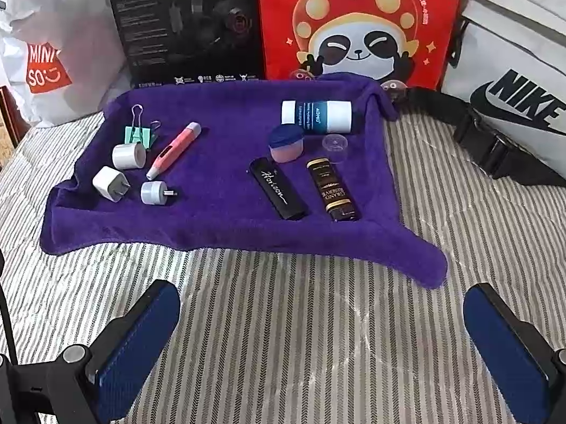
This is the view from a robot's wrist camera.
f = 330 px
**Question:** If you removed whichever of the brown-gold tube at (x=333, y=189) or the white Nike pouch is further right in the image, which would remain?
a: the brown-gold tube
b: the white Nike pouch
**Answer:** a

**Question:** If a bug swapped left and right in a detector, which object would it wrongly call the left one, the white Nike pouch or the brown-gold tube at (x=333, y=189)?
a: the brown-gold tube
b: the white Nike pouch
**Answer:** b

